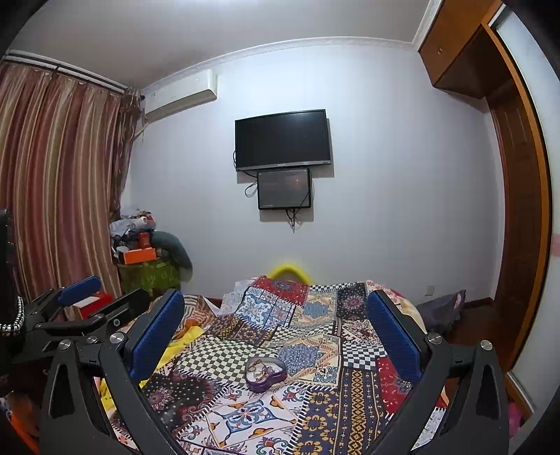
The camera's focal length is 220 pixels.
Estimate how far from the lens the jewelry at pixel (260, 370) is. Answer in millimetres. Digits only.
448

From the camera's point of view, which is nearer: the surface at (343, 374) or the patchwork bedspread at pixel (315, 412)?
patchwork bedspread at pixel (315, 412)

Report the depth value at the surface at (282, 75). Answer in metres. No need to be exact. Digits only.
1.53

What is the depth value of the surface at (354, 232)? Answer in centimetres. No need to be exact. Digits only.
155

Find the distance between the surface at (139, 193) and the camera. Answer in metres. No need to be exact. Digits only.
2.00

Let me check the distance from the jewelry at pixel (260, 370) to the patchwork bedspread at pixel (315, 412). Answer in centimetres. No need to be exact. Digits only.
20

